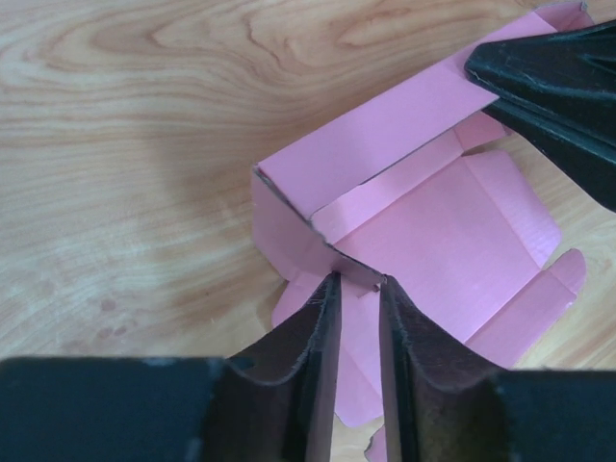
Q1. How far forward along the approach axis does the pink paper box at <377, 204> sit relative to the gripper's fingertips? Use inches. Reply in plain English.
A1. For the fingertips to be even with the pink paper box at <377, 204>, the arm must advance 2.5 inches.

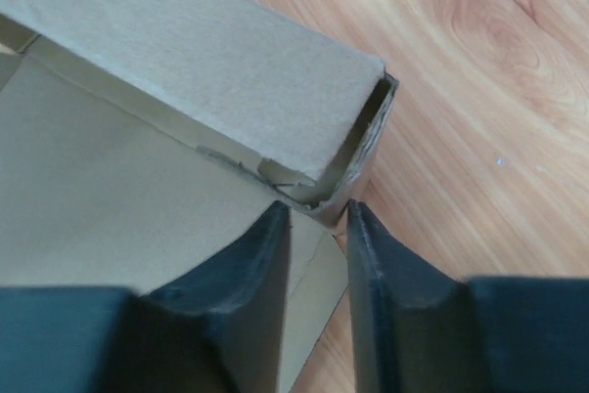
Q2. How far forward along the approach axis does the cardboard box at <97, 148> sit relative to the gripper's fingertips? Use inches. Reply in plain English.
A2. For the fingertips to be even with the cardboard box at <97, 148>, the arm must advance 2.7 inches.

